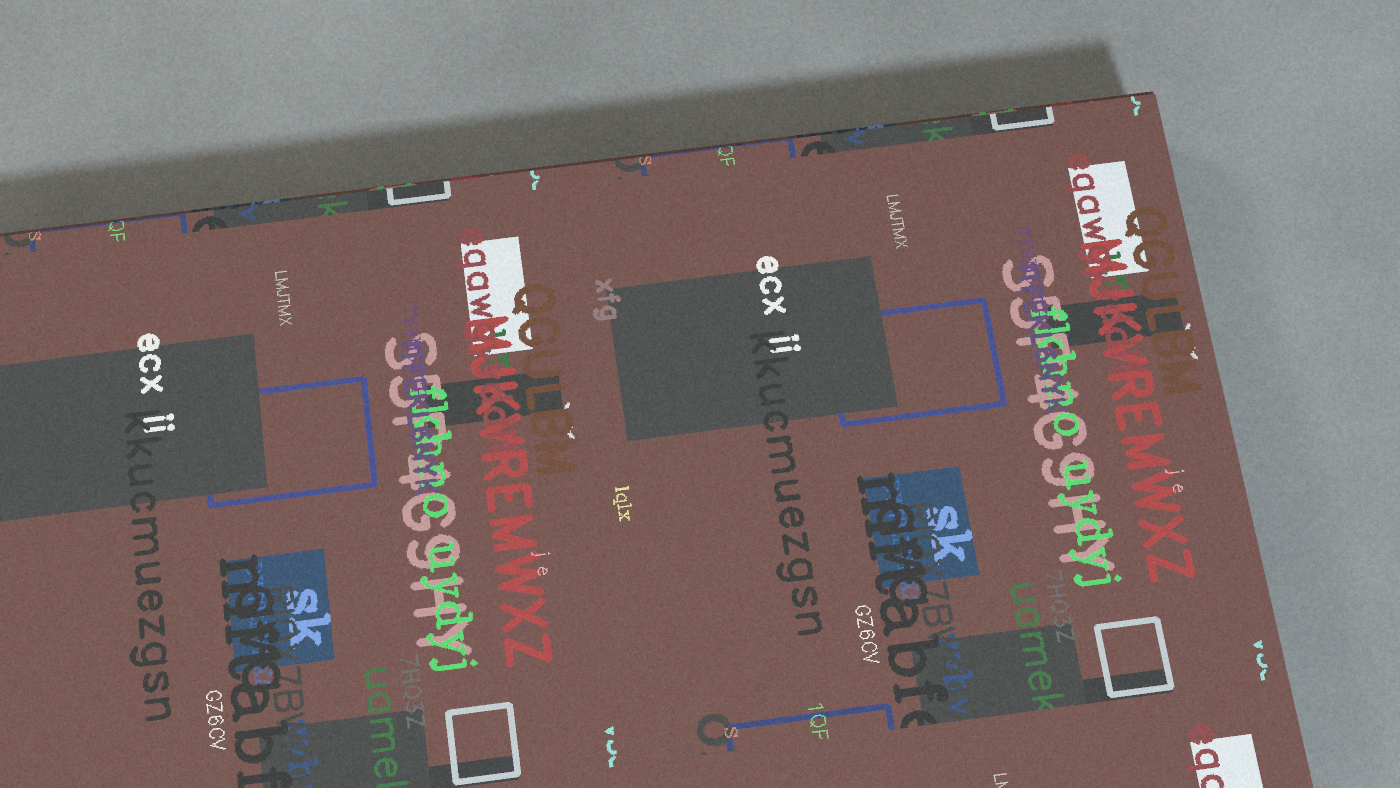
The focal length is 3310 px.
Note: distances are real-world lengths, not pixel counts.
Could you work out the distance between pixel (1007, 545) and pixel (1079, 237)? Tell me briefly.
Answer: Just about 47 millimetres.
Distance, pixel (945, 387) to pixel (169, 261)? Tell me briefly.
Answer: Around 107 millimetres, point to point.
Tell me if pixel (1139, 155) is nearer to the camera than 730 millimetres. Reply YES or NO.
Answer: YES
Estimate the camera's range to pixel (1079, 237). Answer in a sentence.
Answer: The camera is 452 millimetres from pixel (1079, 237).
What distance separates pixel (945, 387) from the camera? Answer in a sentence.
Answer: It's roughly 443 millimetres from the lens.
